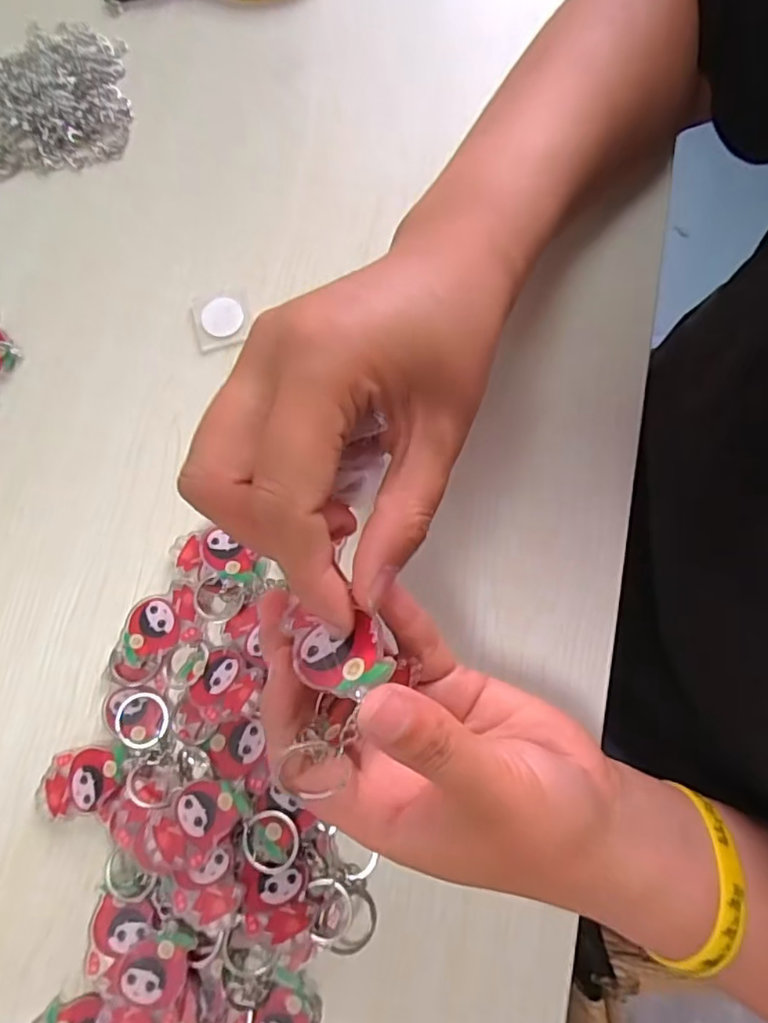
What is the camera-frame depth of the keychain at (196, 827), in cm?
24.8
